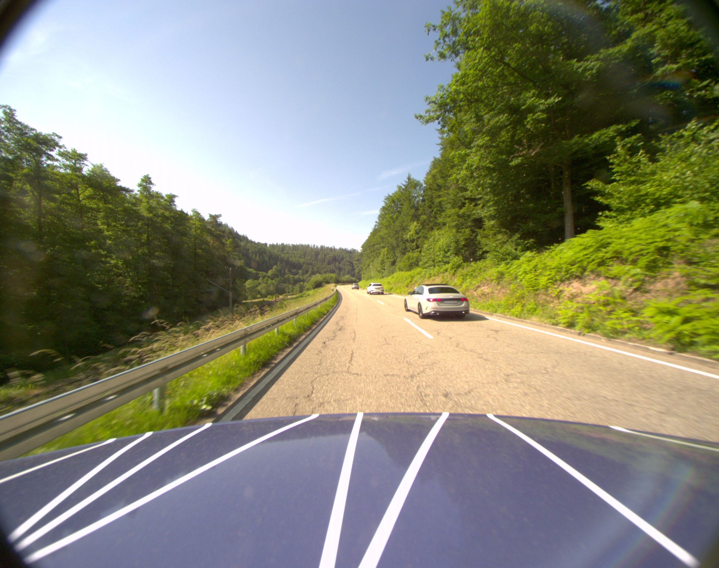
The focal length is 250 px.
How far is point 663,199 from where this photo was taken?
8.48m

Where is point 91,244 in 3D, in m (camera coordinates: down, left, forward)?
(-5.35, 34.22, 32.04)

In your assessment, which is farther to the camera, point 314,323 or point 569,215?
point 569,215

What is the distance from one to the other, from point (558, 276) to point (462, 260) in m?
17.0

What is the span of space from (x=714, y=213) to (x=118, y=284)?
172 ft

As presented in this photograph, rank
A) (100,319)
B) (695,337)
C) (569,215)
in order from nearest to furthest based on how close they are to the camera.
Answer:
(695,337) → (569,215) → (100,319)

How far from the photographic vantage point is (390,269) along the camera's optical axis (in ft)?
188

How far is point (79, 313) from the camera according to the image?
93.5 feet

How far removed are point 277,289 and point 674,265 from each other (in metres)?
79.3

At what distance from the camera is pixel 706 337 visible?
14.3ft

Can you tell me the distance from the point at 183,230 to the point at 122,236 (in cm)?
1503

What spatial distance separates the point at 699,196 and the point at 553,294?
14.0 ft

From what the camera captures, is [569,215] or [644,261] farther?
[569,215]

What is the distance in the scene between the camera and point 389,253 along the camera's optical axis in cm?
6709

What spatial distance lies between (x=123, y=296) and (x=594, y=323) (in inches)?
1799

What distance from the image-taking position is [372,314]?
43.7 feet

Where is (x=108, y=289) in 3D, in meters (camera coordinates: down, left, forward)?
(0.31, 31.10, 31.12)

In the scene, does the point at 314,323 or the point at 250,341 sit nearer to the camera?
the point at 250,341

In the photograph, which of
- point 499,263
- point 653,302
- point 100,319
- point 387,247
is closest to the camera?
point 653,302

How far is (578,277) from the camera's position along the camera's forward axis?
8.56 metres

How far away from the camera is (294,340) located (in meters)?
7.50

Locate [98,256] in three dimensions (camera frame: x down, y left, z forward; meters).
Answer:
(-3.69, 31.66, 30.42)

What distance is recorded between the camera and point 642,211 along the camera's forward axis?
10.4 m
